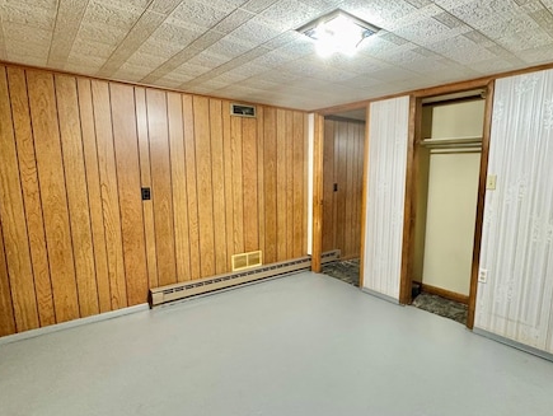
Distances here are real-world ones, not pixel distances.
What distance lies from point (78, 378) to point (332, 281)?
2798mm

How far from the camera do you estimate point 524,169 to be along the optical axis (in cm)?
238

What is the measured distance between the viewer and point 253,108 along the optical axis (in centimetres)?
401

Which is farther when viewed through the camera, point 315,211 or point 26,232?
point 315,211

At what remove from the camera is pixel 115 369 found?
7.97 feet

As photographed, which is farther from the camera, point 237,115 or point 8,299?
point 237,115

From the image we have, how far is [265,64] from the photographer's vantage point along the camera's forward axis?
2522 millimetres

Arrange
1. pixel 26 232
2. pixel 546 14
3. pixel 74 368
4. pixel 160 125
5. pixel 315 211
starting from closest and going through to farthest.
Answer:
1. pixel 546 14
2. pixel 74 368
3. pixel 26 232
4. pixel 160 125
5. pixel 315 211

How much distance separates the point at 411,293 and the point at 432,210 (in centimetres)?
100

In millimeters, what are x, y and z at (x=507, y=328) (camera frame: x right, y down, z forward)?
(1951, 1017, 2490)

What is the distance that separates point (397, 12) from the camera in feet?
5.27

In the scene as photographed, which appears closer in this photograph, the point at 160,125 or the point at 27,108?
the point at 27,108

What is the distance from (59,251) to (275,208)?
2.30 metres

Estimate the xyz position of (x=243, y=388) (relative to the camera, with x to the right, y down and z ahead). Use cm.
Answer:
(-20, 118, 212)

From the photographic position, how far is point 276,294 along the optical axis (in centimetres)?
379

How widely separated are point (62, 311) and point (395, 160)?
3.47 meters

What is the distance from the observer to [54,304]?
3.07 m

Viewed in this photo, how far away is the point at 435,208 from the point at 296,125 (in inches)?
81.3

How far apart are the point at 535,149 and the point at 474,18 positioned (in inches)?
51.3

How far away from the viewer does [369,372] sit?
2209mm

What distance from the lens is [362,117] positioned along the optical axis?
16.5ft

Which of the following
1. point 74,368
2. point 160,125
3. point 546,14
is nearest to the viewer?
point 546,14

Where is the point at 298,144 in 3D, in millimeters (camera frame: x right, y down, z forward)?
(328, -843, 4444)
